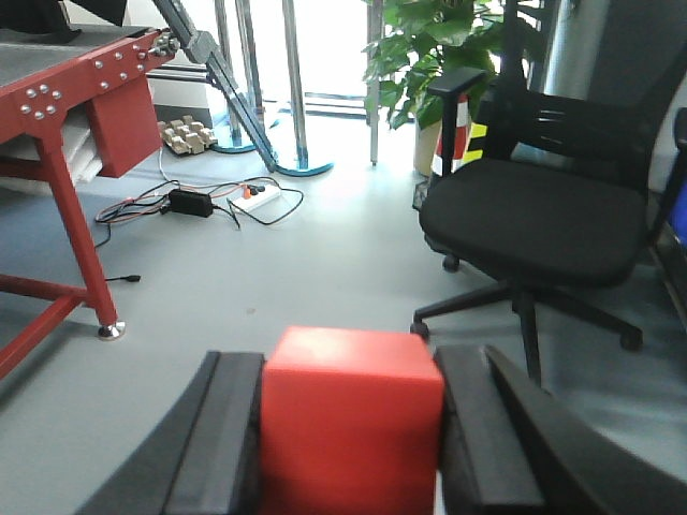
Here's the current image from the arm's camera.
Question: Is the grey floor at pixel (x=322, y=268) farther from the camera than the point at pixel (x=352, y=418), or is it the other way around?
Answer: grey floor

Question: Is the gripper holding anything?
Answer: Yes, it appears to be holding a red block between its dark jaws.

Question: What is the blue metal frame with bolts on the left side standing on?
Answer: The frame is red, and it stands on the floor.

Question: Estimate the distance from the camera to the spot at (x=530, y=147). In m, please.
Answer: 1.56

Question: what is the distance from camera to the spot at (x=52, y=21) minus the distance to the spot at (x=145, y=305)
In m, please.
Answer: -0.26

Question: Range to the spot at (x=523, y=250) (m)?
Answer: 1.15

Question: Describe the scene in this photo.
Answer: This is an indoor workspace with a smooth grey floor, a red metal frame on the left and a black office chair on the right. Cables and a power strip lie on the floor, and a leafy green plant stands near the bright windows at the back. A gripper with dark jaws is in the foreground, with a red block between them.

